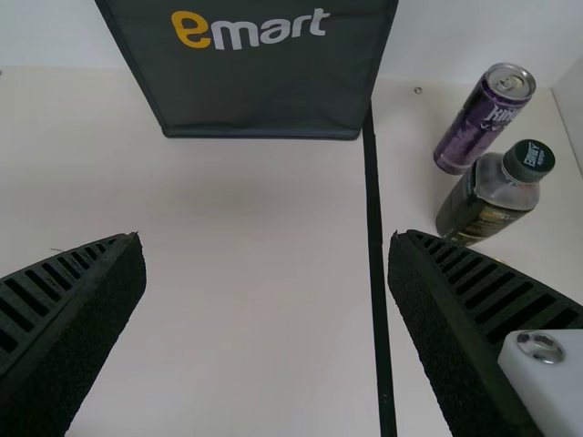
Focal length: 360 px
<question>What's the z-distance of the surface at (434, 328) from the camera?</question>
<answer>Around 8.1 cm</answer>
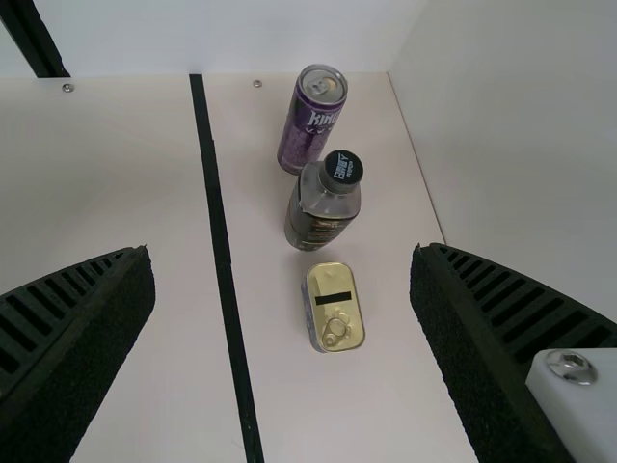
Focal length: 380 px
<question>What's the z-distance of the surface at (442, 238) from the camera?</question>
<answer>Around 54.8 cm</answer>
